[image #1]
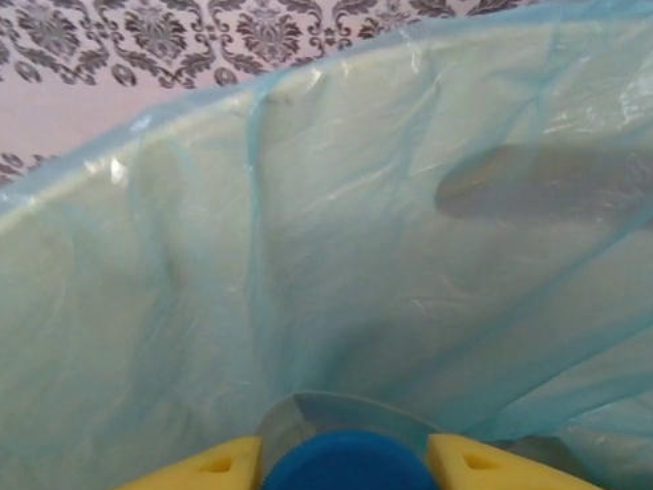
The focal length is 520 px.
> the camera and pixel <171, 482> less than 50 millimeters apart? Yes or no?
no
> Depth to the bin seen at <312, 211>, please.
Around 116 millimeters.
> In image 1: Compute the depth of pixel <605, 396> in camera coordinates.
It's 171 millimeters away.
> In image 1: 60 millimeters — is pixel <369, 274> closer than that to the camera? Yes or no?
no
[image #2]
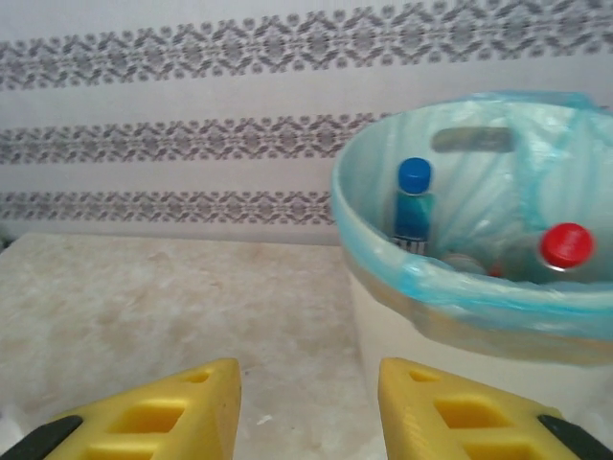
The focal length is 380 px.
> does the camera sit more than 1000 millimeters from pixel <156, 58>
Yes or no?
no
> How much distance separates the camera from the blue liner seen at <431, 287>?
It's 218 millimeters away.
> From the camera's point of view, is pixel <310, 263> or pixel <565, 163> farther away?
pixel <310, 263>
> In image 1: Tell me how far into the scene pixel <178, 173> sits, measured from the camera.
Maybe 92 millimeters.
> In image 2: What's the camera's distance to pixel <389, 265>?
The depth is 235 millimeters.
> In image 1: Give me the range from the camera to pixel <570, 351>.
162 millimeters, roughly.
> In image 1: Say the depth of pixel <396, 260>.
Approximately 139 millimeters.
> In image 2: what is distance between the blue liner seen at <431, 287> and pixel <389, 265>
Roughly 29 millimeters in a straight line.
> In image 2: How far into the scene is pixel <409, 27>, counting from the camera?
Roughly 462 millimeters from the viewpoint.
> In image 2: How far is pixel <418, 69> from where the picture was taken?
That's 491 millimeters.
